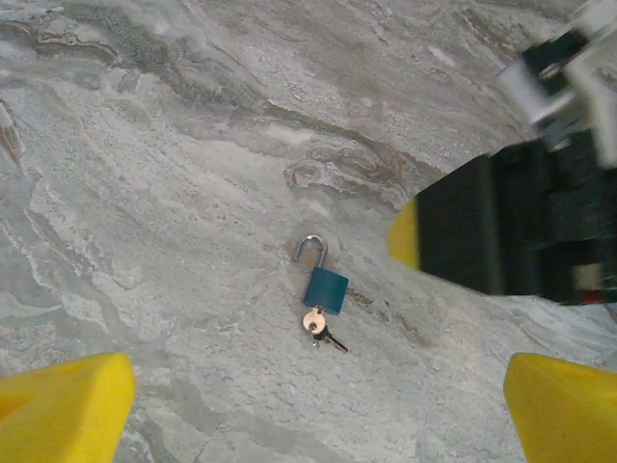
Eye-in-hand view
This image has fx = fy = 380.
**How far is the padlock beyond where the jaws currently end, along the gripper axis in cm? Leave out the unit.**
13.5

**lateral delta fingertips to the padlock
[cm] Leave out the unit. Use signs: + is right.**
+0.5

